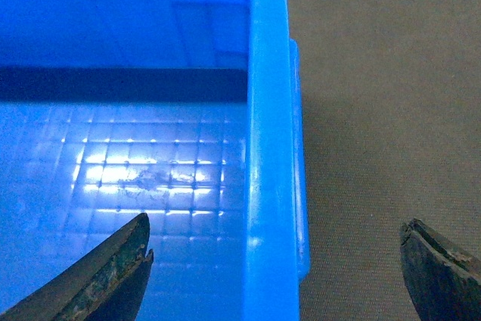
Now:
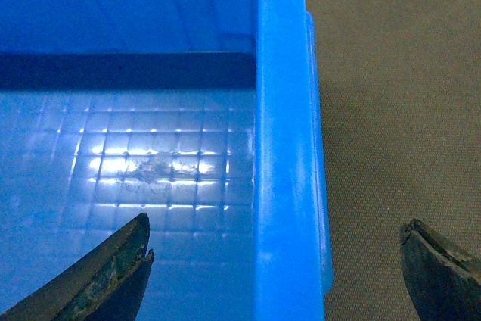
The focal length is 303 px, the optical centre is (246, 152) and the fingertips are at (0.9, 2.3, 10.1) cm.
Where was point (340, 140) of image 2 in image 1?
[328, 151]
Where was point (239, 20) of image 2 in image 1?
[234, 40]
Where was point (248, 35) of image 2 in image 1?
[242, 53]
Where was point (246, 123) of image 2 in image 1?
[240, 135]
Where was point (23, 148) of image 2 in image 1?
[28, 156]
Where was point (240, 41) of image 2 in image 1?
[235, 58]
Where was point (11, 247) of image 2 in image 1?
[16, 249]
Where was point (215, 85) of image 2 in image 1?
[212, 99]
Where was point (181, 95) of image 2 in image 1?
[179, 107]
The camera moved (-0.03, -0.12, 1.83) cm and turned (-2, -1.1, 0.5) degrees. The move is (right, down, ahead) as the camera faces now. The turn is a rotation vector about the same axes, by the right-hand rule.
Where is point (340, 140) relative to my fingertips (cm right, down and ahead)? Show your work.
Match in image 1: (328, 151)
Lens distortion: small
With the camera's turn undone = (328, 151) rotated by (2, 1.1, -0.5) degrees = (334, 140)
Disparity in x = 334 − 340 = -6 px, too small to triangulate
Depth by eye ≈ 26.6 cm
Right of the camera = (x − centre x) × depth / focal length = (340 − 246) × 26.6 / 303 = 8.3 cm
Down from the camera = (y − centre y) × depth / focal length = (140 − 152) × 26.6 / 303 = -1.1 cm
Offset = (right, down, depth) − fingertips = (8.3, -1.1, 26.6) − (0.9, 2.3, 10.1) = (7.4, -3.4, 16.5) cm
Is that point where the fingertips would close? no
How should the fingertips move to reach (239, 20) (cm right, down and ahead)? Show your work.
Match in image 1: (234, 40)
Lens distortion: small
With the camera's turn undone = (234, 40) rotated by (2, 1.1, -0.5) degrees = (239, 28)
Disparity in y = 28 − 20 = 8 px, too small to triangulate
Depth by eye ≈ 24.9 cm
Right of the camera = (x − centre x) × depth / focal length = (239 − 246) × 24.9 / 303 = -0.6 cm
Down from the camera = (y − centre y) × depth / focal length = (20 − 152) × 24.9 / 303 = -10.8 cm
Offset = (right, down, depth) − fingertips = (-0.6, -10.8, 24.9) − (0.9, 2.3, 10.1) = (-1.5, -13.1, 14.8) cm
Is that point where the fingertips would close? no
